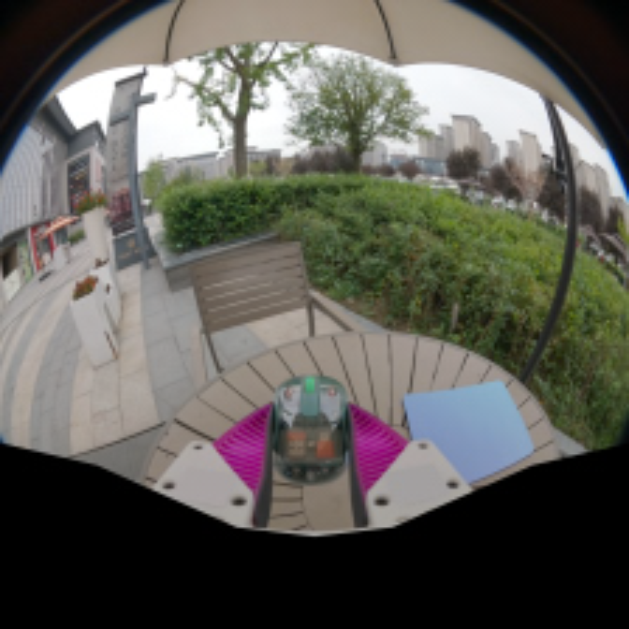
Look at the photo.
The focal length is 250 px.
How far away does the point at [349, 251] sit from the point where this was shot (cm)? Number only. 236.6
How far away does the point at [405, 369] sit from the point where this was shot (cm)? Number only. 50.2
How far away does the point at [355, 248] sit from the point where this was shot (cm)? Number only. 231.9
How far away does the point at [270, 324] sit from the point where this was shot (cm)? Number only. 210.4
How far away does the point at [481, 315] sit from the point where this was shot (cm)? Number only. 135.9
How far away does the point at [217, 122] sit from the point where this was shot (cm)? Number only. 366.0
